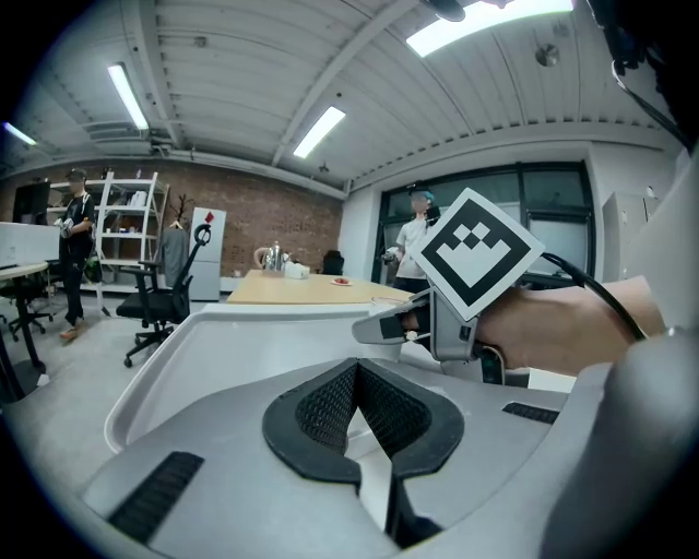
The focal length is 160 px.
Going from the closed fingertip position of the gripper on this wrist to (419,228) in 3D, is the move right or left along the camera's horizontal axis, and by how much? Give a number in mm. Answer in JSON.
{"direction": "right", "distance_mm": 576}

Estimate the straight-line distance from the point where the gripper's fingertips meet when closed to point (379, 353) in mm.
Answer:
140

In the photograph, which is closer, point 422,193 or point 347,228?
point 422,193

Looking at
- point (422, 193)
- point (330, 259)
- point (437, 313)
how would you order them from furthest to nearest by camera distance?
point (330, 259)
point (422, 193)
point (437, 313)

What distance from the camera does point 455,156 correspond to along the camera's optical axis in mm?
1814

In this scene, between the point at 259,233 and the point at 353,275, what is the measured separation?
219.4cm

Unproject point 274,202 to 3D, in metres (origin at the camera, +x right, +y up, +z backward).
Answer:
(-1.654, 1.556, -3.119)

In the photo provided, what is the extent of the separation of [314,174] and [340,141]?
53.69 inches

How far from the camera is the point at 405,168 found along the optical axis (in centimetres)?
245.7

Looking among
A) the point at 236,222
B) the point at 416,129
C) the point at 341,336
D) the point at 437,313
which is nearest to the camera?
the point at 437,313

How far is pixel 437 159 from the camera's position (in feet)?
6.645

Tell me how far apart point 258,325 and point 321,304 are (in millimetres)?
315

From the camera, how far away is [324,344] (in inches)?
9.29

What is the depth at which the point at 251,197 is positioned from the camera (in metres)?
2.838

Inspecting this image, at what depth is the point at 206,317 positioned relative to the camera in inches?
8.71

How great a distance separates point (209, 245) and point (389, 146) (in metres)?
3.300

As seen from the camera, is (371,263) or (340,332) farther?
(371,263)

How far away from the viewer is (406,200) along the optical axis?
3.058 meters

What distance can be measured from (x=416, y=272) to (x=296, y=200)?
316.7 centimetres

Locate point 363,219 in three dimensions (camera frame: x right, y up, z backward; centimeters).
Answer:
(21.3, 122.1, -346.5)

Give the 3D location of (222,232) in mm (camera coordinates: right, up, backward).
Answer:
(-2122, 719, -2220)

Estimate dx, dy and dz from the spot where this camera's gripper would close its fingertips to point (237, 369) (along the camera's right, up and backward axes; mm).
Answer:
(-133, -48, -33)

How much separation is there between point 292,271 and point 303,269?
7.6 centimetres

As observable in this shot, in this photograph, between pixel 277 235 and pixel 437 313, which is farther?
pixel 277 235

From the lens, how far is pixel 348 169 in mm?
3145

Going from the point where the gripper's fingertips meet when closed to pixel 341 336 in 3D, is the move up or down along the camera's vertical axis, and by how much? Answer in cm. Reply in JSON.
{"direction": "down", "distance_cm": 4.9}

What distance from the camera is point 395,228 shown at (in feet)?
10.717
